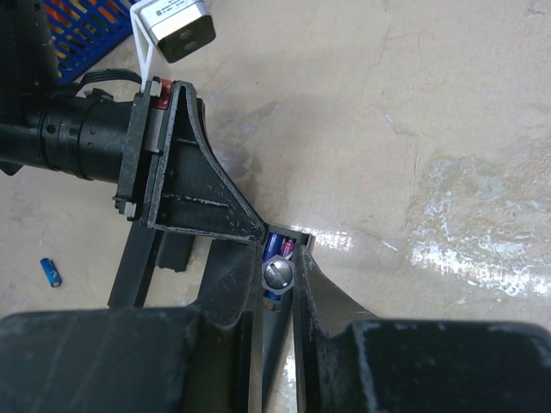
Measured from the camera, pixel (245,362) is 6.7 cm away.
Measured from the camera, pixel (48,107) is 21.6 cm away.
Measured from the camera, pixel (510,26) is 23.7 cm away.
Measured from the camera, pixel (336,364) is 4.8 cm away.
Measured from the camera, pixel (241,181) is 30.3 cm away.
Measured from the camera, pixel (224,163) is 31.9 cm away.
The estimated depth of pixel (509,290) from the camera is 19.3 cm.
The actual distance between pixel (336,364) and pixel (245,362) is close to 2.6 cm.
